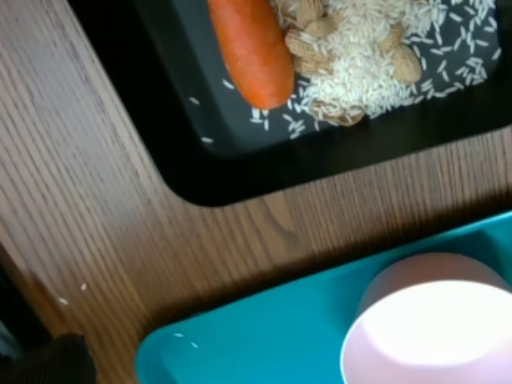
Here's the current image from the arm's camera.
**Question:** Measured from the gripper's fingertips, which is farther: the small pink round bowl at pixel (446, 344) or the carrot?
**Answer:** the small pink round bowl

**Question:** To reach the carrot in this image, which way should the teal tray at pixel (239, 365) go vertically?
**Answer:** up

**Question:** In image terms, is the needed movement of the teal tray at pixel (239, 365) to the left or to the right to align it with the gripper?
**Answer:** right

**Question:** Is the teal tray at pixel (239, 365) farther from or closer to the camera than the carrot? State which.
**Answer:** farther

